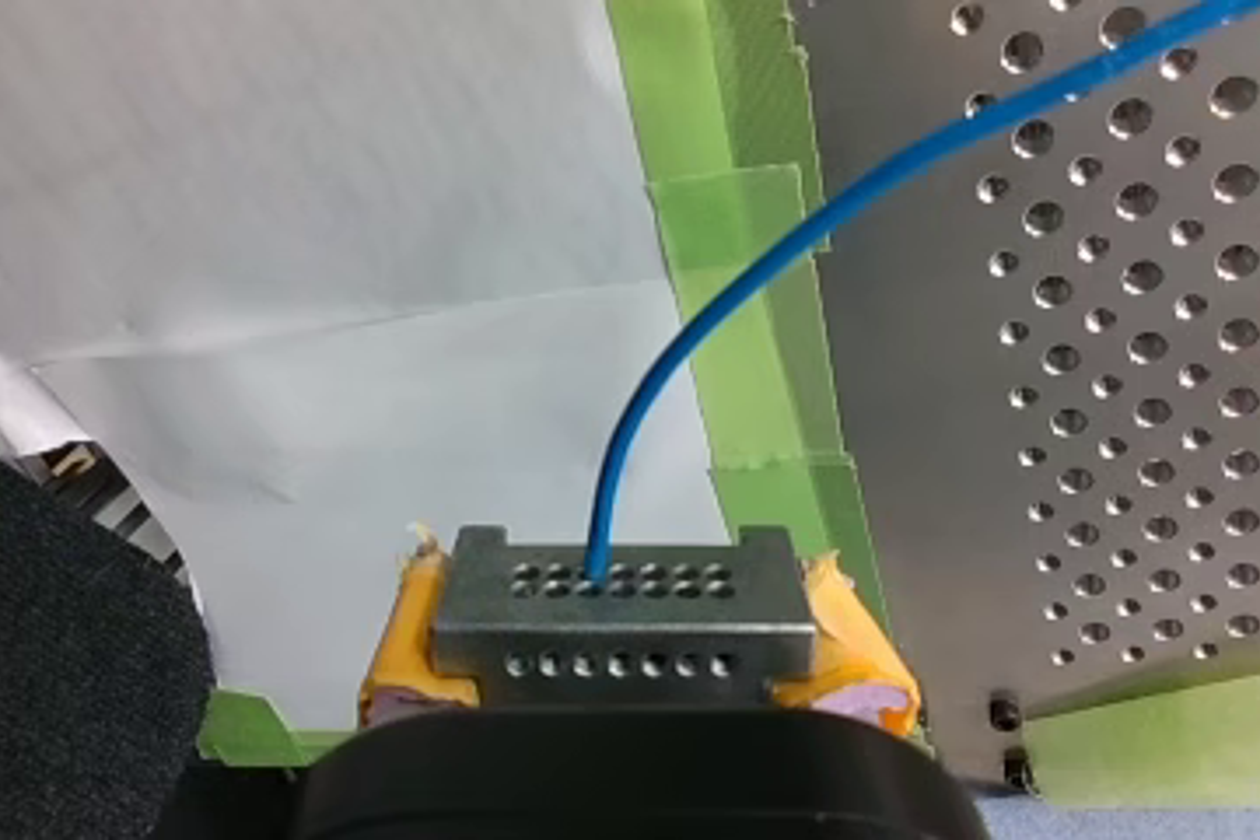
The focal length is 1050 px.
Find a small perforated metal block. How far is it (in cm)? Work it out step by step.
Location: (694, 628)
Endpoints: (439, 617), (810, 617)
Size in pixels = 810 - 439 = 371 px
True size ≈ 4.1 cm
Distance = focal length · true size / size in pixels = 1050 · 4.1 / 371 = 11.6 cm
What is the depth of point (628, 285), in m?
0.293
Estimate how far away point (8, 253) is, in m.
0.368
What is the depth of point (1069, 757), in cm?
35.1
